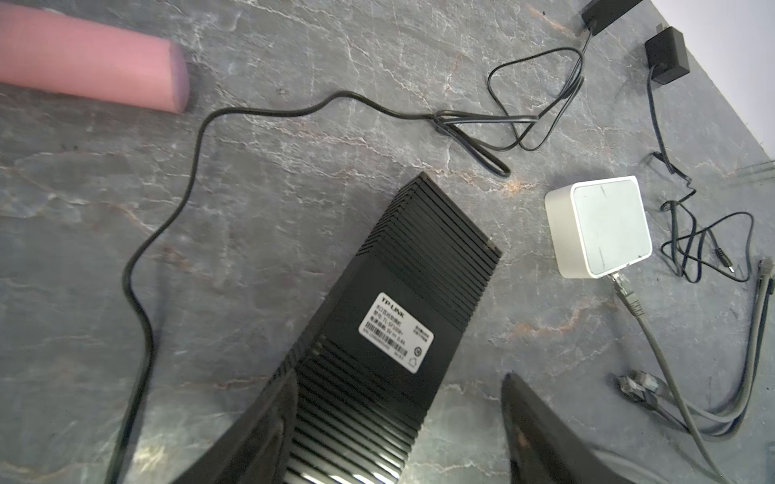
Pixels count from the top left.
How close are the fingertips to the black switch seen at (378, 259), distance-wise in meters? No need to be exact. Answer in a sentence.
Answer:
The Euclidean distance from the gripper fingertips to the black switch seen at (378, 259) is 0.05 metres.
